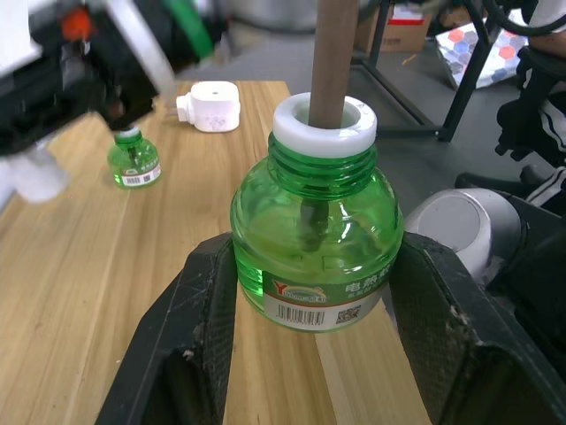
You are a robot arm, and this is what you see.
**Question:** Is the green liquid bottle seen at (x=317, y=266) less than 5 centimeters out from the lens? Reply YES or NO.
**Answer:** NO

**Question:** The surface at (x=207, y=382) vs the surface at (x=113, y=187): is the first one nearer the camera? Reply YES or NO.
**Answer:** YES

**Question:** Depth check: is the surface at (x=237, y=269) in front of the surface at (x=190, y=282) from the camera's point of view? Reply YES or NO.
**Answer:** NO

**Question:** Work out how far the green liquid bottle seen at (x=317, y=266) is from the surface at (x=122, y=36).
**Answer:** 14.2 centimeters

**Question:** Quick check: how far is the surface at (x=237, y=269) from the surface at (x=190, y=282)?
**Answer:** 2.3 centimeters

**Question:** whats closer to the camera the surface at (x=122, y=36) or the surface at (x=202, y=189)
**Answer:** the surface at (x=122, y=36)

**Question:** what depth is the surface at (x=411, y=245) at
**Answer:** 8.1 centimeters

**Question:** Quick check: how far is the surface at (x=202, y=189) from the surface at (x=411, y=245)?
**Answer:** 25.8 centimeters

